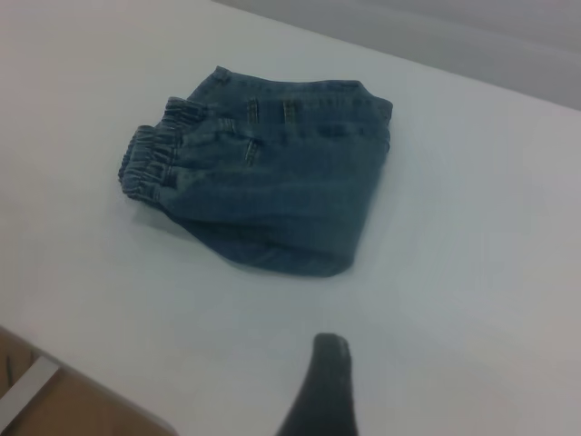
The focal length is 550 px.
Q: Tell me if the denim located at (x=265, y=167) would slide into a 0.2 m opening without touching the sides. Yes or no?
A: No
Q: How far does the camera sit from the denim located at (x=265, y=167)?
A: That's 602 mm.
